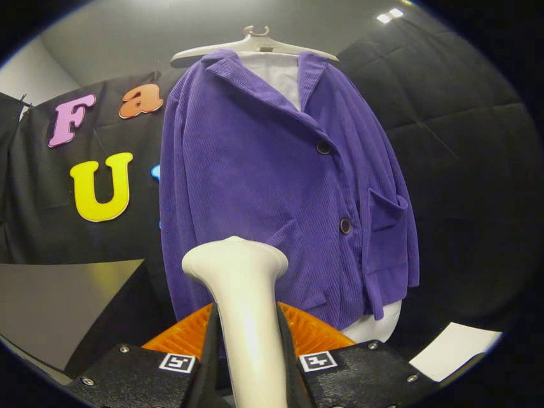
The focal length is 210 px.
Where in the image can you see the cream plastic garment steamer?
(240, 308)

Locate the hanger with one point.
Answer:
[253,44]

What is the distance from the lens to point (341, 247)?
259mm

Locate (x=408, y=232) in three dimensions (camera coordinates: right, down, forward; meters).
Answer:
(0.245, 0.052, 0.311)

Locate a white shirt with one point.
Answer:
[278, 72]

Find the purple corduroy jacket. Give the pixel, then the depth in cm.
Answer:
(272, 194), 26.3 cm

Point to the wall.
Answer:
(456, 143)

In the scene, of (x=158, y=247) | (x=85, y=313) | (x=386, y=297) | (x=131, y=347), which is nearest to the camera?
(x=131, y=347)

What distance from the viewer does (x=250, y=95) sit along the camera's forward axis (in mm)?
255

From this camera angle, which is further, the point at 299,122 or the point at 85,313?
the point at 299,122

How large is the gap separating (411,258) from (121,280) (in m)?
0.470

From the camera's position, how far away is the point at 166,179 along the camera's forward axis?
264 millimetres

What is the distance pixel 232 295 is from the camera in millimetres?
124

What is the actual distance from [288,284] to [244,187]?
0.153 meters

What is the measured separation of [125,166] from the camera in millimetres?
698

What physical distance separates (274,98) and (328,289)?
307 millimetres

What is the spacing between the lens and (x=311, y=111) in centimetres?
29.2

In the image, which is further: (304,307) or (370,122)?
(370,122)

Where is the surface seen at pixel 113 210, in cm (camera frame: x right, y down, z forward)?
(-63.0, 1.9, 66.0)

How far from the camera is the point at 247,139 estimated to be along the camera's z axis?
264 mm

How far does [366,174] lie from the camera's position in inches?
11.44

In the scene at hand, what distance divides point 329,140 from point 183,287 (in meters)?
0.310
